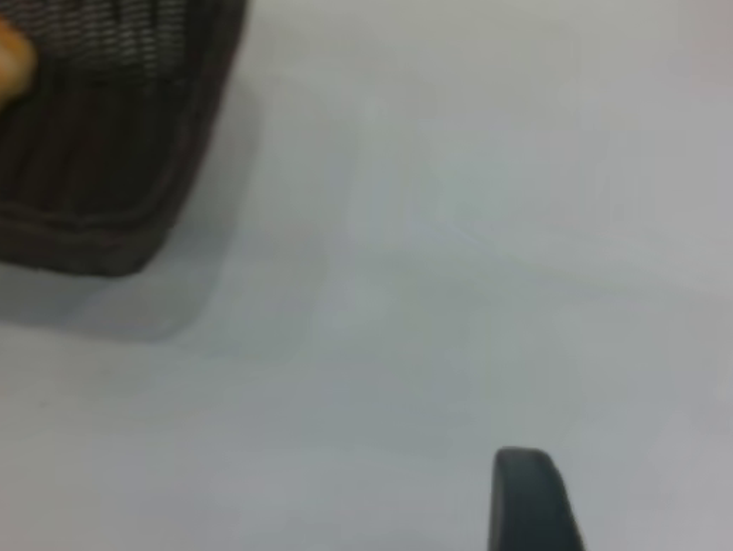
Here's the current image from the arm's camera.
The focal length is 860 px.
How far does the camera sit from the spot at (266, 94)? (in millimeters) Return JSON. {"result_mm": 569}
From the camera, how far is the spot at (637, 479)? (in millimeters) Return JSON. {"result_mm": 449}
For this image, determine the depth of the spot at (266, 543). (in millimeters) Return JSON. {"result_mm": 415}
Measure the spot at (266, 543) to the spot at (58, 496), straight line. (in millimeters) Return JSON. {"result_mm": 105}
Which is more close to camera, the spot at (58, 496) or the spot at (668, 353)? Return JSON. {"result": "spot at (58, 496)"}
Estimate depth: the spot at (24, 354). (in millimeters) Return JSON. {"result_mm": 457}
How far back from the lens is the spot at (402, 422)? (in millimeters) Return JSON. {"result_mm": 454}
